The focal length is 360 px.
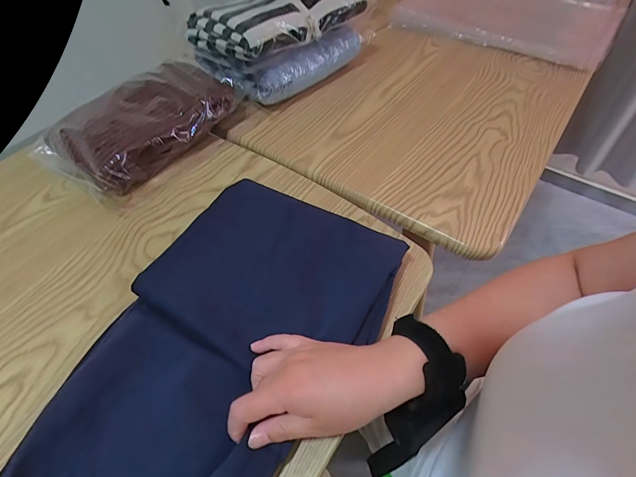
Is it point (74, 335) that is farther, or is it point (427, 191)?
point (427, 191)

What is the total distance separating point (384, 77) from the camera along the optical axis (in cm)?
65.4

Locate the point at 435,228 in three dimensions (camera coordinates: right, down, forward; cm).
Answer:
(14.2, -1.1, 43.0)

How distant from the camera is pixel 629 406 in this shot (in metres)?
0.156

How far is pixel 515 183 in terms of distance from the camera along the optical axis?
47.3cm

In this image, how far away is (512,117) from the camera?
56.9 cm

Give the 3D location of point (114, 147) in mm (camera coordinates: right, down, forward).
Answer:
(-257, -115, 465)

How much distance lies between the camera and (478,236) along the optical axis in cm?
41.7

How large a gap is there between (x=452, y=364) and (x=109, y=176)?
17.31 inches

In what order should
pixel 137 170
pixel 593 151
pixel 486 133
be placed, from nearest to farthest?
pixel 137 170, pixel 486 133, pixel 593 151

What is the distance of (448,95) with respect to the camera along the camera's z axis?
23.98 inches

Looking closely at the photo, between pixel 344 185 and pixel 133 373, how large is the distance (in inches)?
12.63

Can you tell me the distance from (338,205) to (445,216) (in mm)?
133

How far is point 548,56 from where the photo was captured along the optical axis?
69.9cm

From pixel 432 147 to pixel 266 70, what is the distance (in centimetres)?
27.0

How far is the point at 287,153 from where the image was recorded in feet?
1.715

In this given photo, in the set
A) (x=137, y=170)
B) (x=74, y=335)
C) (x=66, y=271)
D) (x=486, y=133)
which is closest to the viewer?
(x=74, y=335)

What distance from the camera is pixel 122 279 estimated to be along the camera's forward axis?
1.303 ft

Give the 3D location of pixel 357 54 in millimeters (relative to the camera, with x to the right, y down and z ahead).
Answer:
(72, -331, 657)

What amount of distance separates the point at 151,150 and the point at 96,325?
0.771ft

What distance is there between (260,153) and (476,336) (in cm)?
38.6

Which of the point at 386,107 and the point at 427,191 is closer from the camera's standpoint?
the point at 427,191
